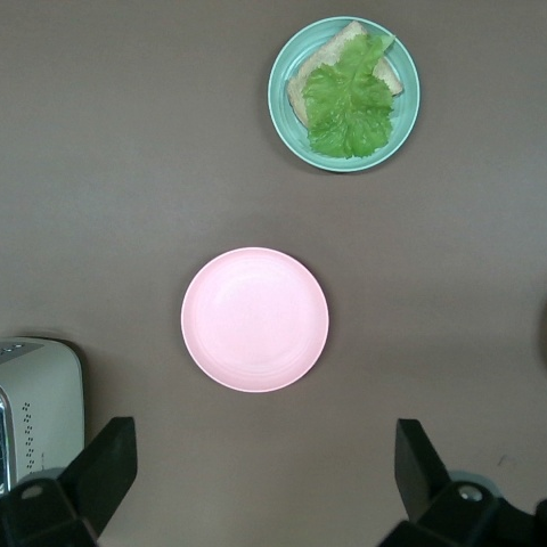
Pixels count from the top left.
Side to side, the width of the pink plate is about 199mm.
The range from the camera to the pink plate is 617mm.
